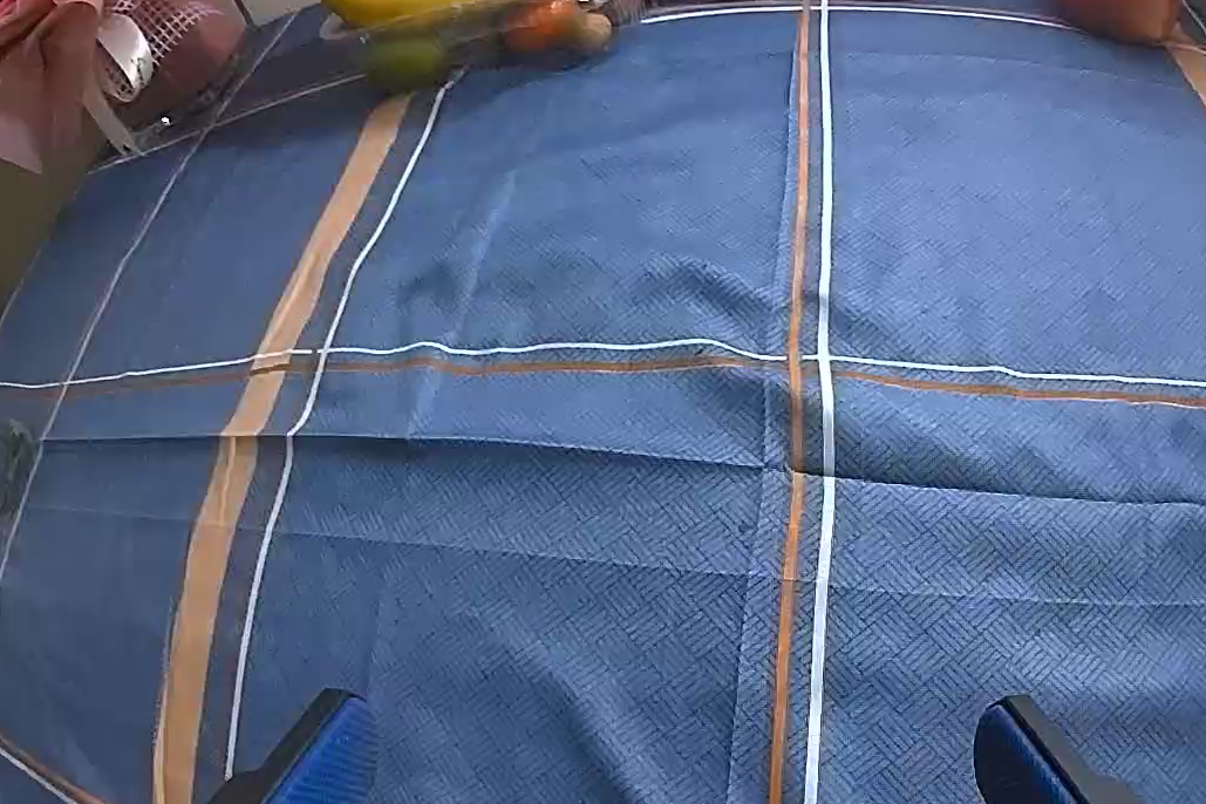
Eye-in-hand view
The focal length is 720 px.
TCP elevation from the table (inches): 2.6
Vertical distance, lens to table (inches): 7.8
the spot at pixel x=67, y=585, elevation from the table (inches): 0.0
